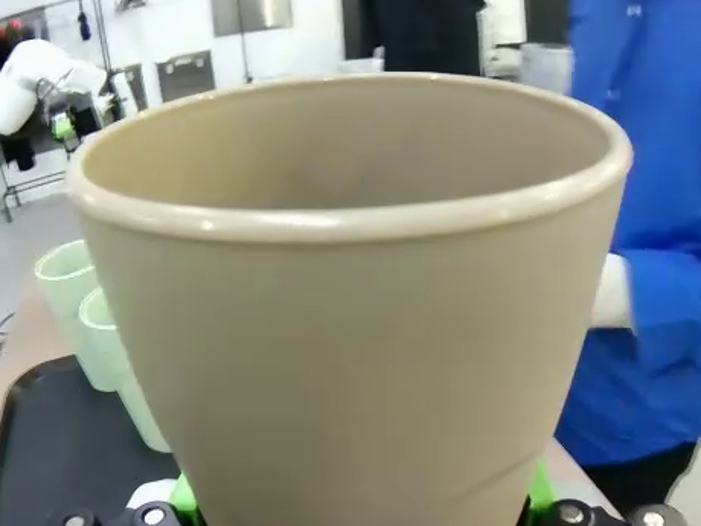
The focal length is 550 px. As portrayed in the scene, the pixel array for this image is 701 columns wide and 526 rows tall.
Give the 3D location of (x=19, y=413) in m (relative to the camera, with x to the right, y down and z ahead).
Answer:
(-0.387, 0.172, 0.547)

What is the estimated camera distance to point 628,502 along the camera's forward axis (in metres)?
0.610

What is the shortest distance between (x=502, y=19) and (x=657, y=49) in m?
2.767

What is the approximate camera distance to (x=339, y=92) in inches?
4.60

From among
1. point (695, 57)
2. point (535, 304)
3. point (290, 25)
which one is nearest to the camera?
point (535, 304)

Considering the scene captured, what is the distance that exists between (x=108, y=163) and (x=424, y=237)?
60mm

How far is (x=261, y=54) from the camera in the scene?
3986mm

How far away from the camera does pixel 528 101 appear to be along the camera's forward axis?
0.316 ft

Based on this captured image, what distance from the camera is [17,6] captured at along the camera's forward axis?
3151mm

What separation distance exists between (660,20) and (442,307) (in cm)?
52.0

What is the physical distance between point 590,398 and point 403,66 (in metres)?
1.833

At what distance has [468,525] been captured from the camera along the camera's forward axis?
80mm

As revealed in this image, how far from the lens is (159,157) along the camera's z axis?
0.326 feet

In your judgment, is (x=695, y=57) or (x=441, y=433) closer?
(x=441, y=433)

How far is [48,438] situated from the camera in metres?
0.513

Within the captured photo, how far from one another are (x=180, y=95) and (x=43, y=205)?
4.486 feet

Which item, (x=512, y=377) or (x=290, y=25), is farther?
(x=290, y=25)

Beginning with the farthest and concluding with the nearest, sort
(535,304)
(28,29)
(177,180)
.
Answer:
1. (28,29)
2. (177,180)
3. (535,304)

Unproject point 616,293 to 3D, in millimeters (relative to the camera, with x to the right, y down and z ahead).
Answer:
(252, 28, 483)

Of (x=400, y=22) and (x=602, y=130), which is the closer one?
(x=602, y=130)

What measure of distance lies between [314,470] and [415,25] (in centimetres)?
217.6

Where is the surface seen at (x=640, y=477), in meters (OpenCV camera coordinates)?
(0.367, 0.270, 0.596)

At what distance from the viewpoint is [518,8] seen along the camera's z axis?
285.9cm
